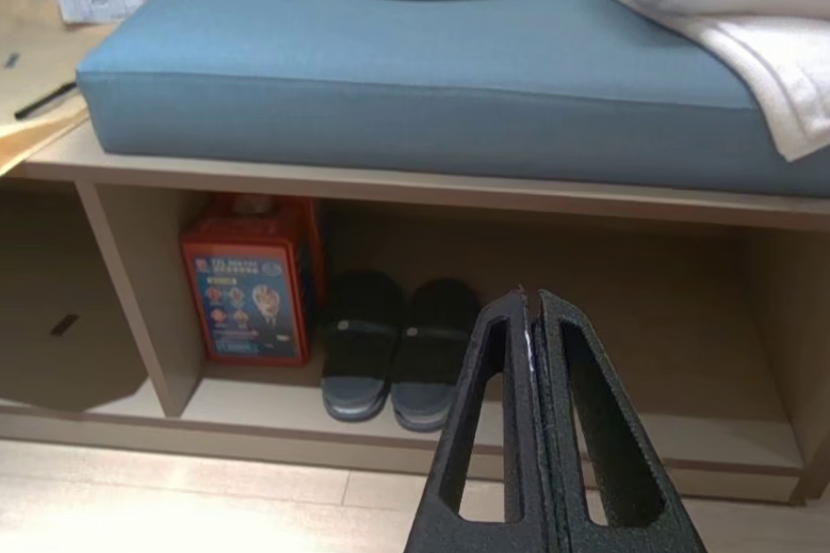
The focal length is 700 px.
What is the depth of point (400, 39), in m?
0.640
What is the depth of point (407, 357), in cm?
92.5
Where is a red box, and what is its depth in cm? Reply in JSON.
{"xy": [251, 250], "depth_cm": 83.1}
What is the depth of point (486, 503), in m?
0.854
